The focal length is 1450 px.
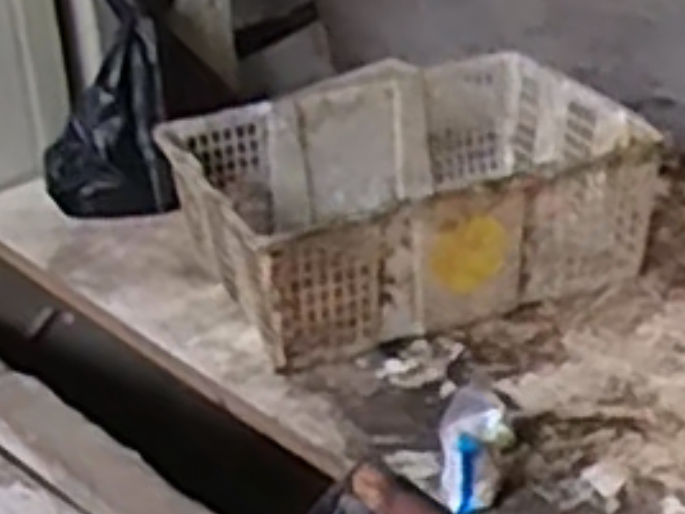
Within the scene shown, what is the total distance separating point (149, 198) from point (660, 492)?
31.51 inches

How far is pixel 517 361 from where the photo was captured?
1453 millimetres

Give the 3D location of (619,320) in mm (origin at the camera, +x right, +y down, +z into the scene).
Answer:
(284, 65, 1507)

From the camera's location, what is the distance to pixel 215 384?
1.470 meters

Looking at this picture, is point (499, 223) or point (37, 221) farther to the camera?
point (37, 221)

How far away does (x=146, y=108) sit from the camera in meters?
1.769

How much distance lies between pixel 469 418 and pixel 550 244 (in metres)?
0.301

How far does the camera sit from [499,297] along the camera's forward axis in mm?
1506

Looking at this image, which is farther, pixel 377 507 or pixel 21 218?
pixel 21 218

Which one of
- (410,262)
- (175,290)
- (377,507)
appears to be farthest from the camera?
(175,290)

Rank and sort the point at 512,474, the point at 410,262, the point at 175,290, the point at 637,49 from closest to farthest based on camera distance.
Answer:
1. the point at 512,474
2. the point at 410,262
3. the point at 175,290
4. the point at 637,49

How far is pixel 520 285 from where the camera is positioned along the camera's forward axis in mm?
1527

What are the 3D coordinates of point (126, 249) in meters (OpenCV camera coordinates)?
(-0.259, -0.009, 1.726)

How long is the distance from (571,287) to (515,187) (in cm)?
14.6

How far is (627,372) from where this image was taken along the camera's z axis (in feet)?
4.630

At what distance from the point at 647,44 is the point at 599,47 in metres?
0.087

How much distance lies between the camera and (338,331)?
1.464m

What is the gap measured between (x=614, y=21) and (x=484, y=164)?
28.4cm

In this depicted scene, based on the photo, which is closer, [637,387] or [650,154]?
[637,387]

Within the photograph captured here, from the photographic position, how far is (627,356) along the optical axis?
1.437 metres

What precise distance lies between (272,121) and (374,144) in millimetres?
134

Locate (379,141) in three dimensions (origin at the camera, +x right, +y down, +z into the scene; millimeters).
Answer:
(44, -139, 1746)

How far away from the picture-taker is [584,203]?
1524 millimetres
